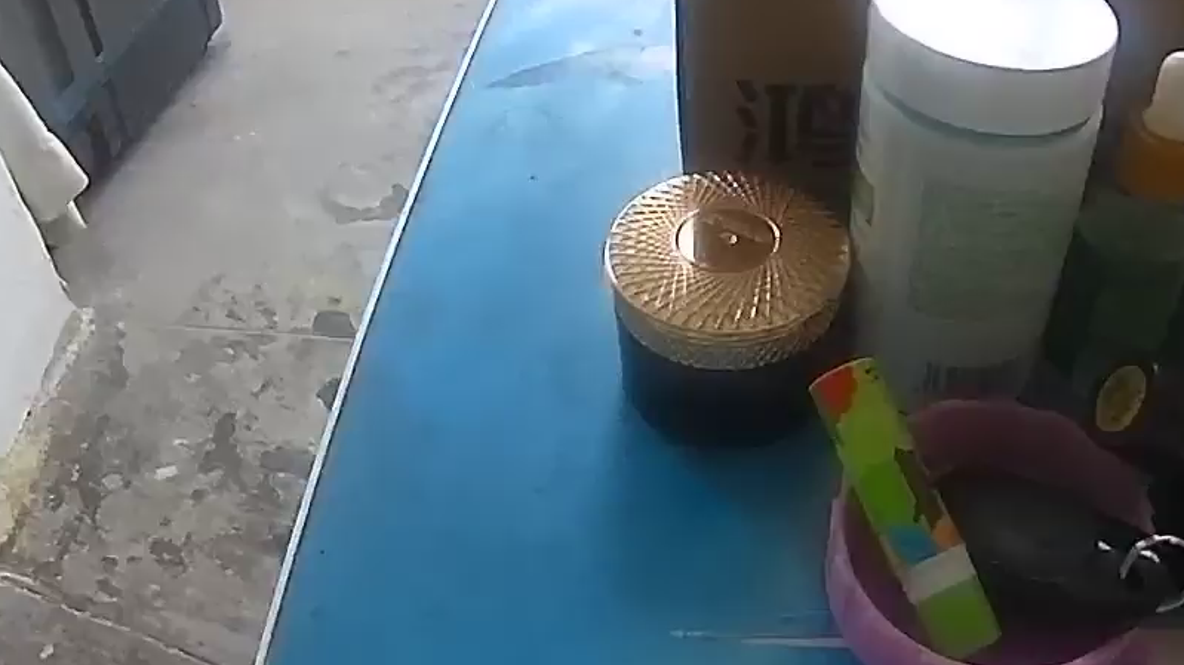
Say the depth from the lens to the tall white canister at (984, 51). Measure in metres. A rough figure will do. Roughly 0.19 metres.
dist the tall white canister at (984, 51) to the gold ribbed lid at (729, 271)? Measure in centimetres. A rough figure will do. Roughly 7 centimetres.
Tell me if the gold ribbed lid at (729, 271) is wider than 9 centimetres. No.
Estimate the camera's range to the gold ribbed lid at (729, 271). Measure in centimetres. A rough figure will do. Roughly 24 centimetres.
